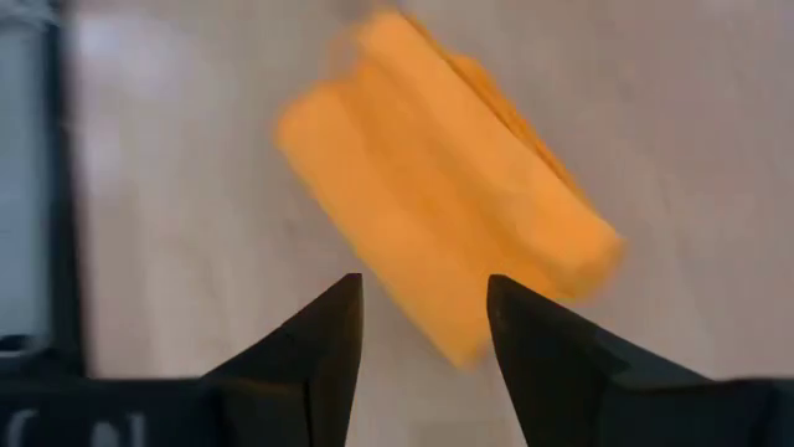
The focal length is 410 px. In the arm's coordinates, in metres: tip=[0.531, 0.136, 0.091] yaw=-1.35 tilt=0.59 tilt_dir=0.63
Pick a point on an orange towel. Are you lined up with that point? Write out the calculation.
Orange towel: at (450, 198)
Where the gripper would land: (463, 293)
Error right in the picture ≈ -0.004 m
Error up in the picture ≈ 0.042 m
Picture right, in the arm's axes = (cos(yaw), sin(yaw)) = (cos(-1.35), sin(-1.35)) = (0.219, -0.976)
Picture up, in the arm's axes = (-sin(yaw), cos(yaw)) = (0.976, 0.219)
Move = error right · picture right + error up · picture up = -0.004 · (0.219, -0.976) + 0.042 · (0.976, 0.219) = (0.040, 0.013) m
Goal = tip + move = (0.531, 0.136) + (0.040, 0.013) = (0.571, 0.149) m
Length of the move = √(0.040² + 0.013²) = 0.042 m
Lined up (within 0.02 m)? 0.042 ≥ 0.02, so no
